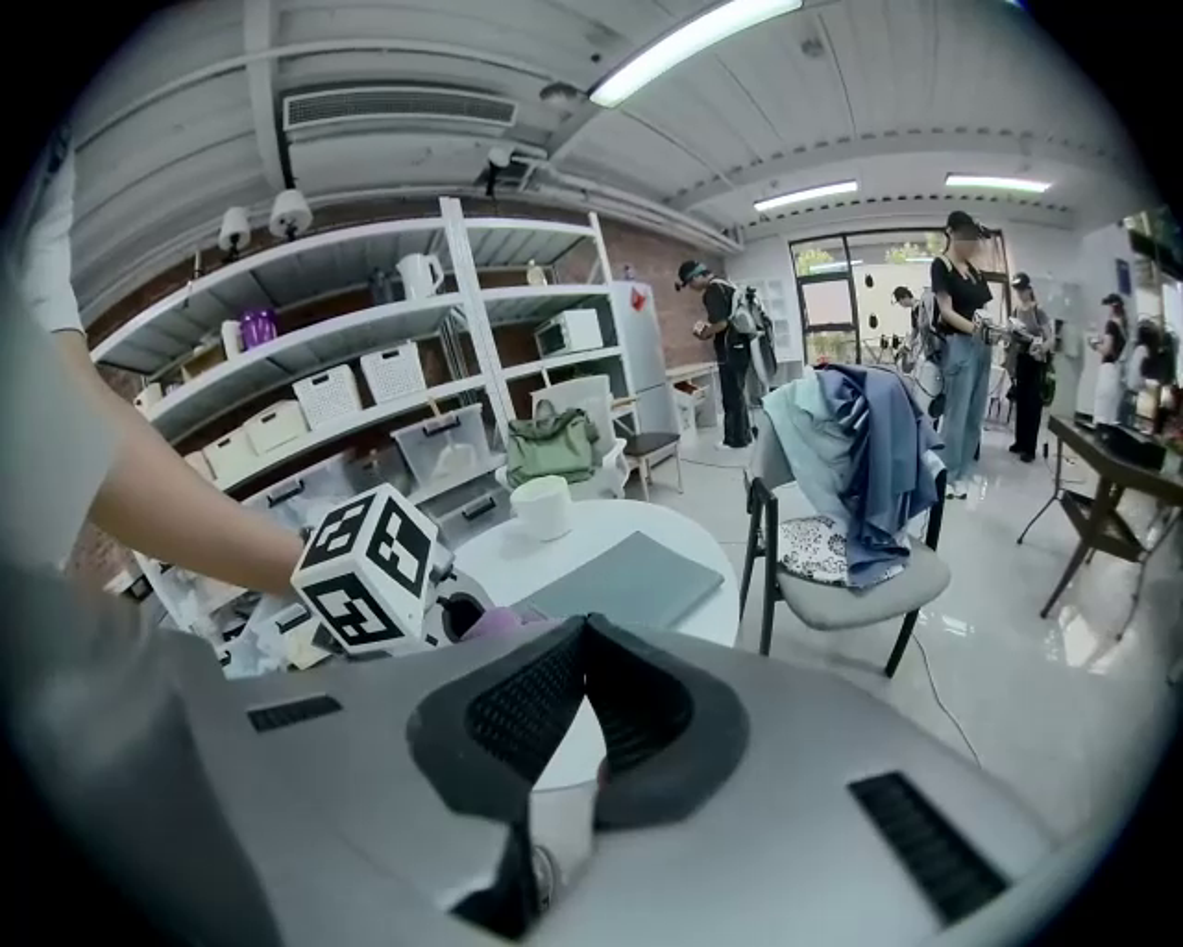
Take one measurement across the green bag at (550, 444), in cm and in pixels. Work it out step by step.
Real size ≈ 42.9 cm
Edge pixels: (509, 444), (592, 444)
Size in the image = 592 − 509 = 83 px
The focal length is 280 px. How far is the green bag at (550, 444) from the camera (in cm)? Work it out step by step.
Depth = focal length × real size / size in the image = 280 × 42.9 / 83 = 144.7 cm
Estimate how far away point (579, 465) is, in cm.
128.8
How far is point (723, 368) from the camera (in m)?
2.213
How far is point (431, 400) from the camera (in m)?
1.146
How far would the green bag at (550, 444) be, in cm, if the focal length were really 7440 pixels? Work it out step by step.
Depth = focal length × real size / size in the image = 7440 × 42.9 / 83 = 3845.5 cm
